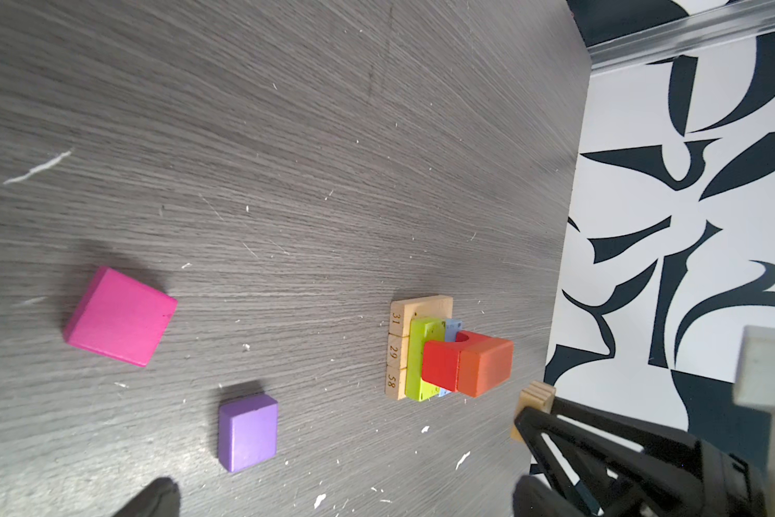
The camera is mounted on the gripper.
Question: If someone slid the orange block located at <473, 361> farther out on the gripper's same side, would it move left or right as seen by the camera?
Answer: right

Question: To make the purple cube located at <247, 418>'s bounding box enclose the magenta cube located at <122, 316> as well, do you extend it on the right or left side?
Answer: left

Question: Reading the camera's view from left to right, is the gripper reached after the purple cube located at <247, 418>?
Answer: yes

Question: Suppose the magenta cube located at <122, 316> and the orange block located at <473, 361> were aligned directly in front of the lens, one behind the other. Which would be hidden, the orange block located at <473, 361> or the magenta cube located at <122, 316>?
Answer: the orange block

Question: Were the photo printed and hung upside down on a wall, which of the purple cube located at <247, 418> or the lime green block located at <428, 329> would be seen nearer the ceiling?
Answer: the purple cube

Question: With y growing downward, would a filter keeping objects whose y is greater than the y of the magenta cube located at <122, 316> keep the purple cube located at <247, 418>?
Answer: yes

